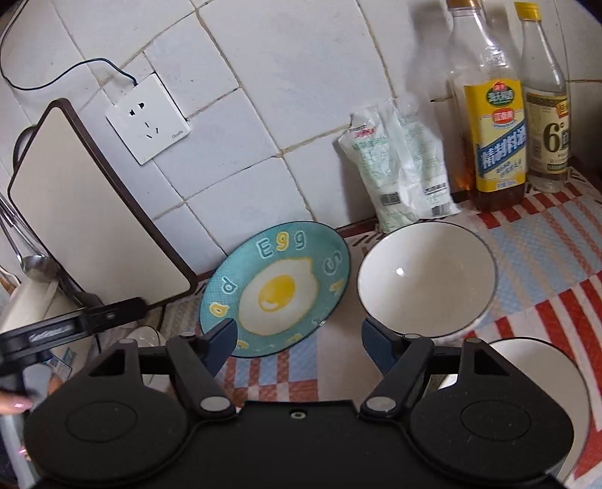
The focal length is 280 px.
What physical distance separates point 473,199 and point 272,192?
0.845 feet

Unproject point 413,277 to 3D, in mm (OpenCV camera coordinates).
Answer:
(100, 14, 227)

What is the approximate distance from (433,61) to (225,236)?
14.79 inches

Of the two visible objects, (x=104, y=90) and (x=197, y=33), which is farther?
(x=104, y=90)

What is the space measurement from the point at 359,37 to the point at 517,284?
0.290 meters

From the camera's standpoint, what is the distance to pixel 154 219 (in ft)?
1.302

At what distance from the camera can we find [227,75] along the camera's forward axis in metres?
0.264

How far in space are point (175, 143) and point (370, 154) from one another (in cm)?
24.1

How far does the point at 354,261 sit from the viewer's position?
0.278 meters

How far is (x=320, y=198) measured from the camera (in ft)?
1.229

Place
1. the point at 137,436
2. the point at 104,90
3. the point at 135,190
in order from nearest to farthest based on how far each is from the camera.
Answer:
1. the point at 137,436
2. the point at 104,90
3. the point at 135,190

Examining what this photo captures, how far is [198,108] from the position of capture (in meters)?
0.290

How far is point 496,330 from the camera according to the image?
16.0cm

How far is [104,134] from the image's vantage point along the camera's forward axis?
0.295m

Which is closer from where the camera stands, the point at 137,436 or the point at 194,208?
the point at 137,436

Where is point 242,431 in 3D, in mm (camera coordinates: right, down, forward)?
(-11, 35, 50)

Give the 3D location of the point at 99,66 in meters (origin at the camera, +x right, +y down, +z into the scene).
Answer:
(-0.254, -0.250, 0.229)

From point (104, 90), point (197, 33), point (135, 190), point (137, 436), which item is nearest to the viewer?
point (137, 436)

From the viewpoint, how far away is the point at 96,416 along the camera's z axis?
4.3cm

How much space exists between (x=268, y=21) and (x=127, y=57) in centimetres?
17.7

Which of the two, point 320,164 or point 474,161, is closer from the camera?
point 474,161

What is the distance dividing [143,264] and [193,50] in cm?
31.5

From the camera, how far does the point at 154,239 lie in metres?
0.363
